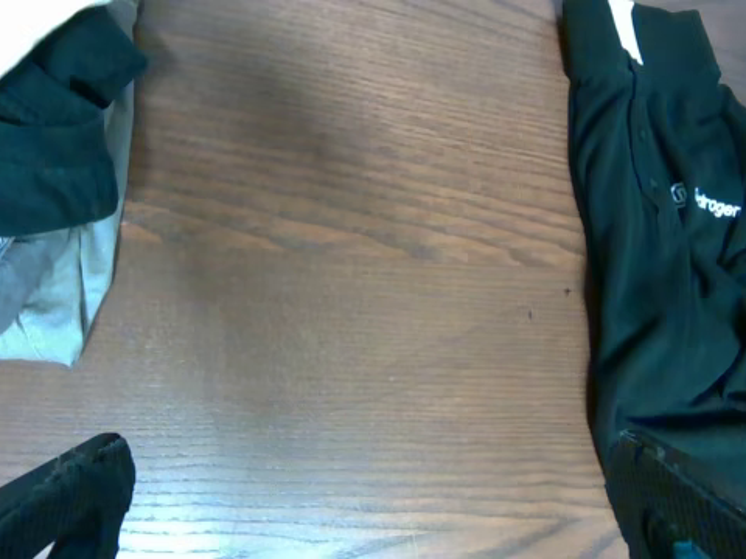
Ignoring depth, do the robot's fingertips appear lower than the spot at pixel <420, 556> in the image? No.
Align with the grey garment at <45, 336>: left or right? Pretty sure it's left.
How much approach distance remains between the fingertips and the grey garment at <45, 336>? 15.0 cm forward.
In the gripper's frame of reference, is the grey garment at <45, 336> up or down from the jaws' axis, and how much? Move the gripper 6.9 cm down.
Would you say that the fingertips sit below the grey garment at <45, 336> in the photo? Yes.
